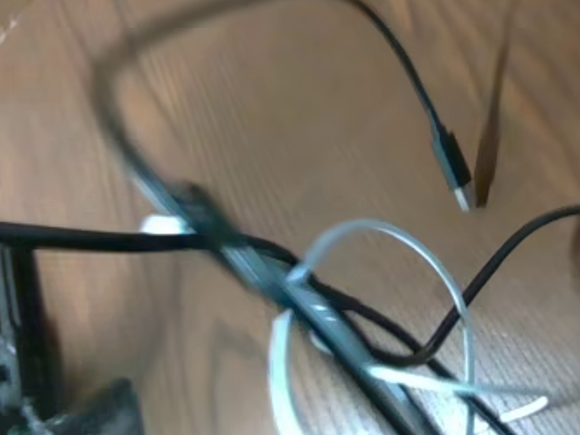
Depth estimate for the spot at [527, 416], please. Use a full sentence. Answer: The camera is separated from the spot at [527, 416] by 23.8 centimetres.
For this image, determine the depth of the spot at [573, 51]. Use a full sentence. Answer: The spot at [573, 51] is at a depth of 27.1 centimetres.
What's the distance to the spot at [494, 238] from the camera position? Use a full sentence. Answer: Relative to the camera, the spot at [494, 238] sits at a depth of 27.1 centimetres.
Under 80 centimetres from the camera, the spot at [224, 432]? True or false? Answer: True
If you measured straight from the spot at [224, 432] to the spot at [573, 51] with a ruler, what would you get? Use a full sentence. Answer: Taking depth into account, the spot at [224, 432] and the spot at [573, 51] are 29.4 centimetres apart.
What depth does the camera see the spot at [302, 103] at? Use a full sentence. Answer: Looking through the camera, the spot at [302, 103] is about 38.6 centimetres away.
